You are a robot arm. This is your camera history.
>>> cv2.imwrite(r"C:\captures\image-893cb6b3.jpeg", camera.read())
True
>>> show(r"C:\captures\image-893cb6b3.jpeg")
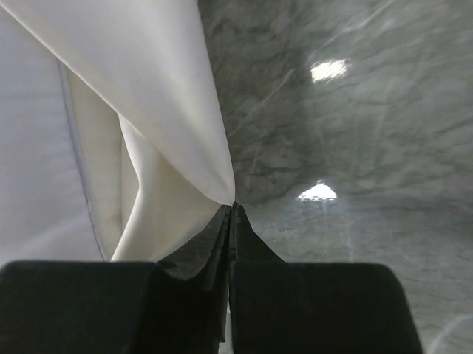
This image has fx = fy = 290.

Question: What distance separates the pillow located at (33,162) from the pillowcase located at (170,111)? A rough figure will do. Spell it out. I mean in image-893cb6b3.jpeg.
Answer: twelve centimetres

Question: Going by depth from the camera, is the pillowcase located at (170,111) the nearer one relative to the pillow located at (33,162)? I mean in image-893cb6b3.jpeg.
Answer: yes

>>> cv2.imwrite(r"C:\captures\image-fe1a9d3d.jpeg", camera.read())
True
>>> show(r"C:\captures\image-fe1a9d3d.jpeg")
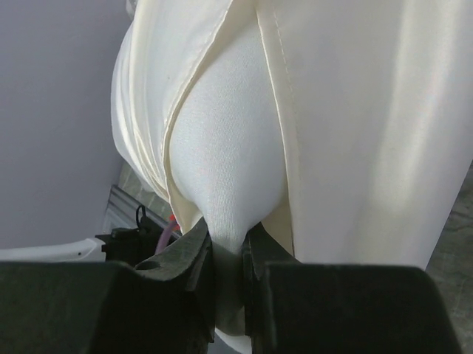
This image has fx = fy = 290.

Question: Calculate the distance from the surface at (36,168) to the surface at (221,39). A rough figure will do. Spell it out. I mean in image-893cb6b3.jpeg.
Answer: sixteen centimetres

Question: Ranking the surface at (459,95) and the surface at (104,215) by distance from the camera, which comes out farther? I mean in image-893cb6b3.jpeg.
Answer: the surface at (104,215)

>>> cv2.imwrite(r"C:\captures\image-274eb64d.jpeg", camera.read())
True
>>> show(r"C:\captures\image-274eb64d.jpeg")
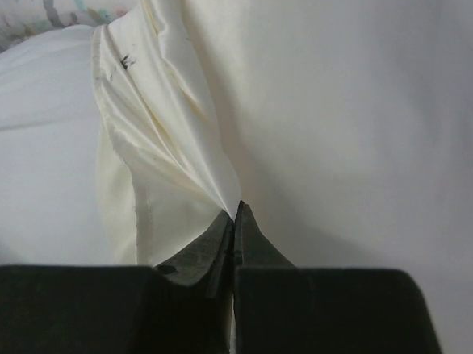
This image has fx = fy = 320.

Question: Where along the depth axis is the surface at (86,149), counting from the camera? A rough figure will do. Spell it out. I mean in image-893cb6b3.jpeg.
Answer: twenty-three centimetres

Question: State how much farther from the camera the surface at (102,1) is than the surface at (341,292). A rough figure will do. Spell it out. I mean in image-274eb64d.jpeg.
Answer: thirty-eight centimetres

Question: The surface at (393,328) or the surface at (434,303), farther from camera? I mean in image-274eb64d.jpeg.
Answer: the surface at (434,303)

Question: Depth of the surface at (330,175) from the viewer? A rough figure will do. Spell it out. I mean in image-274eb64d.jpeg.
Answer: twenty centimetres

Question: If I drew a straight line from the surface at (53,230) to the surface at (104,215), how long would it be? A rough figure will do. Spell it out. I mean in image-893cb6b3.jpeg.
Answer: four centimetres

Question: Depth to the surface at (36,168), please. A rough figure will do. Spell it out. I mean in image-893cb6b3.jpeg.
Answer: twenty-one centimetres

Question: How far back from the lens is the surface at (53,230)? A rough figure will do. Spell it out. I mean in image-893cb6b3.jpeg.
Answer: twenty-two centimetres

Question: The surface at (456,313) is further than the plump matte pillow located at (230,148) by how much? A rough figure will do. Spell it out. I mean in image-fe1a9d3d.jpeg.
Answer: twenty centimetres

